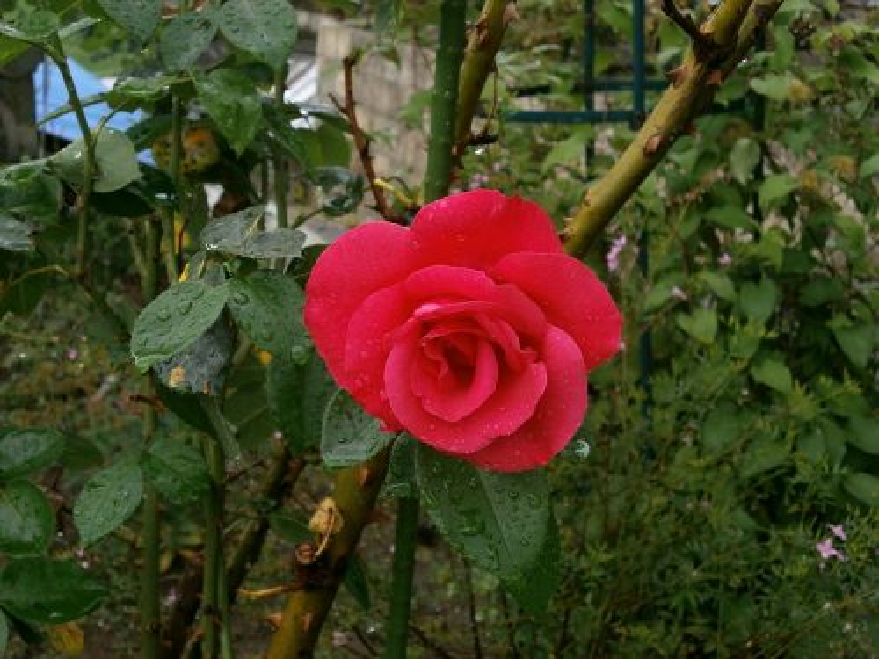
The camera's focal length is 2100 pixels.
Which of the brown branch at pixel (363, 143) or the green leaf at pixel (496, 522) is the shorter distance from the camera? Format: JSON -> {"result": "green leaf"}
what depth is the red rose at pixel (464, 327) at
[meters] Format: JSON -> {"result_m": 0.609}
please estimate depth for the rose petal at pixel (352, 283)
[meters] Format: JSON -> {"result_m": 0.630}
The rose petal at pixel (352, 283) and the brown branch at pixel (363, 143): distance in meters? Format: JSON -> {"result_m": 0.185}
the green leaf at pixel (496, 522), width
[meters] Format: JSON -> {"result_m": 0.035}
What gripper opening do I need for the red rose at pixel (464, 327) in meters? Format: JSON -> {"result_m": 0.085}
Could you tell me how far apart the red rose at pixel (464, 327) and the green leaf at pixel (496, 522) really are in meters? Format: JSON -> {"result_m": 0.070}
